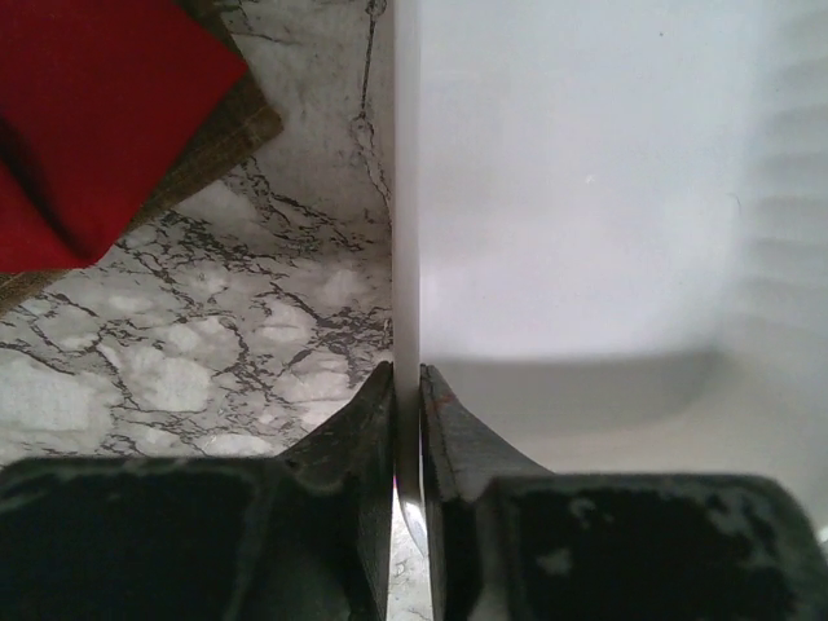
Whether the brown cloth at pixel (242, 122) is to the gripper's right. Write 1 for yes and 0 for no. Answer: 0
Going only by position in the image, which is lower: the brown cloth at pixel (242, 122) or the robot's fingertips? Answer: The robot's fingertips.
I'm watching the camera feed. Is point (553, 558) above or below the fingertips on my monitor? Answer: Below.
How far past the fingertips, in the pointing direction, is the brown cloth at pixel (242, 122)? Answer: 6.7 cm.
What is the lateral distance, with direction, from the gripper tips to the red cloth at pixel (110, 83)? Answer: Left: 7.5 cm.
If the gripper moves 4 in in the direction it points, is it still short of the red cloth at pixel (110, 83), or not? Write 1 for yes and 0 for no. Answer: 0
